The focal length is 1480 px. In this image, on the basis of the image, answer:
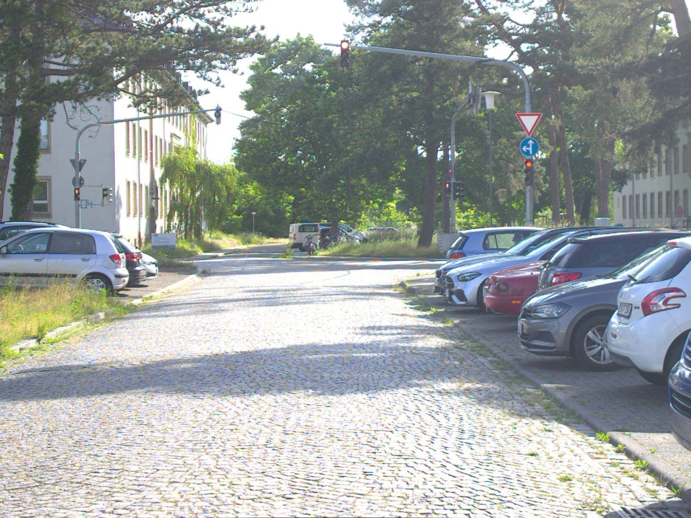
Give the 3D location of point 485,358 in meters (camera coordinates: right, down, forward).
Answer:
(1.70, 1.20, 18.07)

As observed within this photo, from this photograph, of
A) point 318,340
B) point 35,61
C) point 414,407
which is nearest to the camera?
point 414,407

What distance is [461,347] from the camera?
19.5 meters

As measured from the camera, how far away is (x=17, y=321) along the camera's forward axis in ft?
69.5

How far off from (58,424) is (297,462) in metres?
2.71

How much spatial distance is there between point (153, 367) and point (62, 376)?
1.22 meters

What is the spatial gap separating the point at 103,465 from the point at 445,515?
8.21 feet

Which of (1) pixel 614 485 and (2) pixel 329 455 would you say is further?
(2) pixel 329 455

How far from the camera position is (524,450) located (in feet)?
34.3

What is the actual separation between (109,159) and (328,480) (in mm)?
71815

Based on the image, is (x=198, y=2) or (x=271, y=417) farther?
(x=198, y=2)

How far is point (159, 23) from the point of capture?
173 ft

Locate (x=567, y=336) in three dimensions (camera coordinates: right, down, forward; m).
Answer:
(2.38, 0.83, 15.87)

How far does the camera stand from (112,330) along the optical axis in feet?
73.9

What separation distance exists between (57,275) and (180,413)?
19.0 metres

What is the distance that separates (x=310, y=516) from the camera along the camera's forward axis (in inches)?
312

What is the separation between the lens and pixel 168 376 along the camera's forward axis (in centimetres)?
1501

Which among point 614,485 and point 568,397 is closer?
point 614,485

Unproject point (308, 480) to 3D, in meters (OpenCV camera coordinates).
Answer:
(-0.22, 1.33, 8.92)

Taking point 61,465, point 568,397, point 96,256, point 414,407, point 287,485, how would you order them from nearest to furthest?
point 287,485 → point 61,465 → point 414,407 → point 568,397 → point 96,256

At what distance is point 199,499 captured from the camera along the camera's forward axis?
27.4 ft

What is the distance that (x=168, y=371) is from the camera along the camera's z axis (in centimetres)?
1549

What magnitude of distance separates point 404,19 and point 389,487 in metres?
65.8
